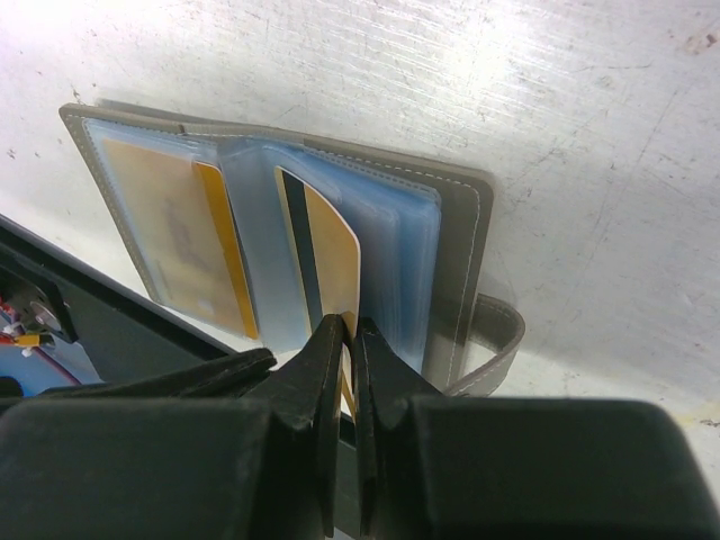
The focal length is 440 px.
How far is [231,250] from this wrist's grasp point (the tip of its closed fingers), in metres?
0.058

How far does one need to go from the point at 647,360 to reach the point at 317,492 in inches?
4.19

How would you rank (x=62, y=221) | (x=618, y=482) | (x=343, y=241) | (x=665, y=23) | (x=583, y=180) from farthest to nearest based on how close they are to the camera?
(x=62, y=221)
(x=343, y=241)
(x=583, y=180)
(x=665, y=23)
(x=618, y=482)

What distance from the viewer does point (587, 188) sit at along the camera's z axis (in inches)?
4.08

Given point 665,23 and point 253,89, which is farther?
point 253,89

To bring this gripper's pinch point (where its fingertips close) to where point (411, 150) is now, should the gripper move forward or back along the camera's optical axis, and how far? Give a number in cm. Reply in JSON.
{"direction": "back", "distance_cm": 3.0}

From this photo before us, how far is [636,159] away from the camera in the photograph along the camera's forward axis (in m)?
0.095

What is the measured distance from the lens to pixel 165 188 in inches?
6.67

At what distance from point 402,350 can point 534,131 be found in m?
0.085

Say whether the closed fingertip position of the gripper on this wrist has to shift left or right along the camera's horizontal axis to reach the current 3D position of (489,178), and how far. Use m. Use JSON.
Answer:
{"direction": "right", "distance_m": 0.037}

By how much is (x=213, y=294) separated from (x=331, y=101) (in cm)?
11.0

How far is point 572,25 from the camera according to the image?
87mm

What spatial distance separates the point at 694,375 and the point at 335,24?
0.132m

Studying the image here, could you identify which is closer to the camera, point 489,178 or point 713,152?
point 713,152

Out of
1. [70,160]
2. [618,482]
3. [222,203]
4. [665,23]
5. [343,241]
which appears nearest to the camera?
[618,482]

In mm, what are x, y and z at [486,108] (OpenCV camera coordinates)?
(30, -38, 104)

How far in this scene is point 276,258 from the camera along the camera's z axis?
16.9 cm

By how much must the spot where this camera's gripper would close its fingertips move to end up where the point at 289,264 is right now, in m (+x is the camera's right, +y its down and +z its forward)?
(-0.023, -0.020, 0.020)

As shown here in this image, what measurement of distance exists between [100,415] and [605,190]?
0.107 m

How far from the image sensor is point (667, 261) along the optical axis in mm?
105

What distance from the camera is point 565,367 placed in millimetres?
139

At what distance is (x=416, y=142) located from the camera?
4.62 inches

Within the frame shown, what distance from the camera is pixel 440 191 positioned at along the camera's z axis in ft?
0.395

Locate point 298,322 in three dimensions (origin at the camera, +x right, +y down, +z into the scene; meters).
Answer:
(-0.025, 0.023, 0.191)

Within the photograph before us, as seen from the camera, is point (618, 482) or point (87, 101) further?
point (87, 101)

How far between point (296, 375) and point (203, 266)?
11.3cm

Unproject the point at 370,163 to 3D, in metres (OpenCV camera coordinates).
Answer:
(0.004, -0.030, 0.127)
